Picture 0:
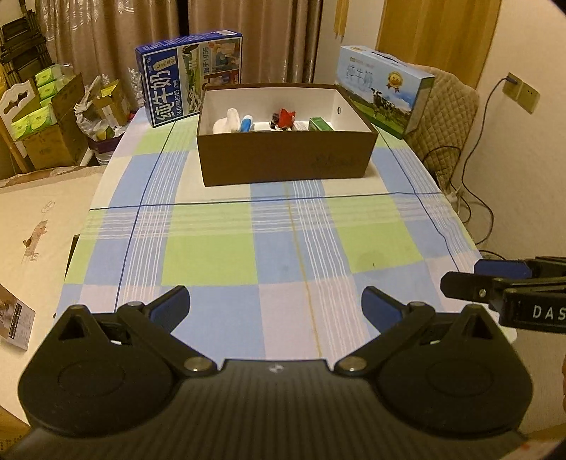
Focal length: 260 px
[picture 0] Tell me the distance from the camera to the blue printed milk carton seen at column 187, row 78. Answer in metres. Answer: Its depth is about 0.592 meters.
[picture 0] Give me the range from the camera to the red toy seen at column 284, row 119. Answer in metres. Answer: Its depth is about 0.587 meters.
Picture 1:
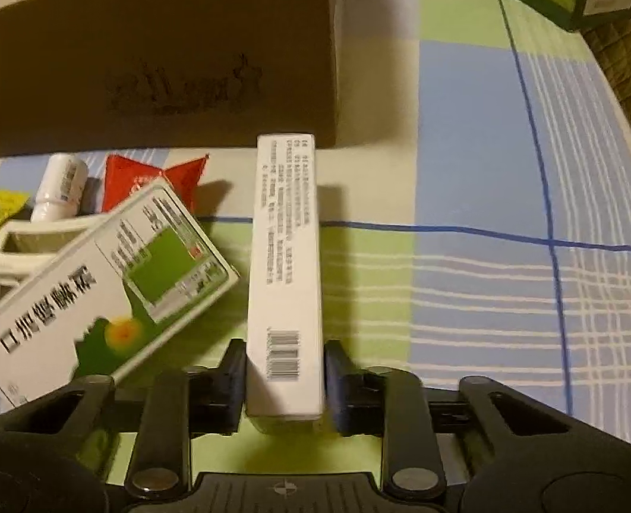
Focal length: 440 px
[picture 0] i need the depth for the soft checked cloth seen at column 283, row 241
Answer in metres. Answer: Its depth is about 0.435 meters.
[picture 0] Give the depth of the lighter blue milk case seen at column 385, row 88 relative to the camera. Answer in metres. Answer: It's roughly 0.624 meters from the lens.
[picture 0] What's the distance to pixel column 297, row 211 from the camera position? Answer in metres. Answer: Estimated at 0.481 meters.
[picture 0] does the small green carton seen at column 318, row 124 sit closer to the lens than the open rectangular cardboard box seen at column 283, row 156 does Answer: no
